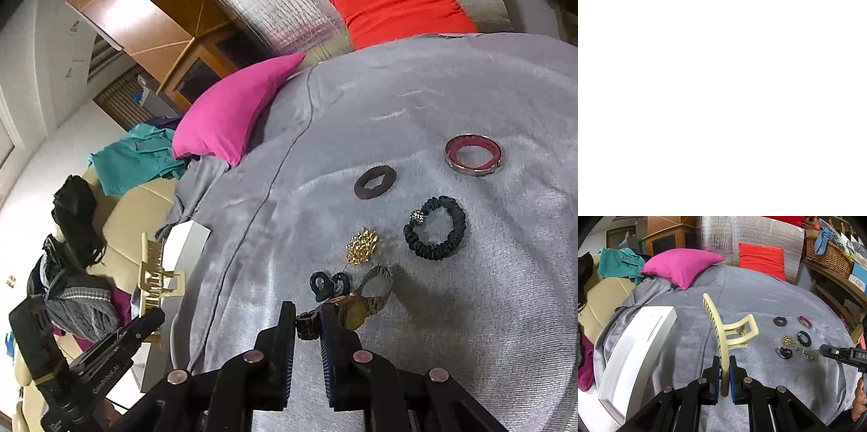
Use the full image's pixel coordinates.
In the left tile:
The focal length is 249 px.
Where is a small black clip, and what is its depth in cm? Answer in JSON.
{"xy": [328, 283], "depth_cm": 21.5}
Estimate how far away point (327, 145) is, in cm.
38.5
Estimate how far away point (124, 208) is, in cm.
72.2
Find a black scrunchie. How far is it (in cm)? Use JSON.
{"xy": [435, 229], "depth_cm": 18.5}
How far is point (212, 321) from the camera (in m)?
0.319
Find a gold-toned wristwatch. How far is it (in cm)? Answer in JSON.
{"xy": [356, 310], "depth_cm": 14.2}
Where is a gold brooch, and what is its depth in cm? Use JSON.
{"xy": [363, 246], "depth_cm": 21.9}
